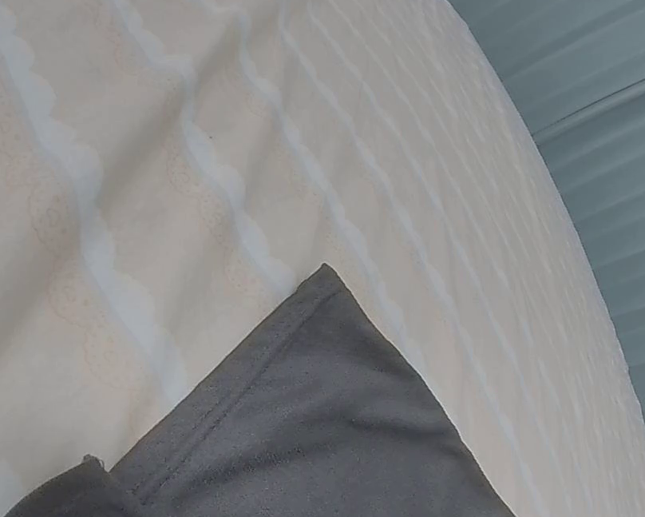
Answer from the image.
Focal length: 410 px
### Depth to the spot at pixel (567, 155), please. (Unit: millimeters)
I'd estimate 1382 millimeters.

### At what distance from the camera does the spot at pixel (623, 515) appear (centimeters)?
The depth is 55.0 centimeters.

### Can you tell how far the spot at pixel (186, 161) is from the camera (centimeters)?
Its depth is about 20.7 centimeters.

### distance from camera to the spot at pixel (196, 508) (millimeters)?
126 millimeters or so.

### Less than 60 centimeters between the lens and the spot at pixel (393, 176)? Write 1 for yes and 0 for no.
1

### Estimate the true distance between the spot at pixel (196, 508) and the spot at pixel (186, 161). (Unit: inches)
Best guess: 6.3 inches.

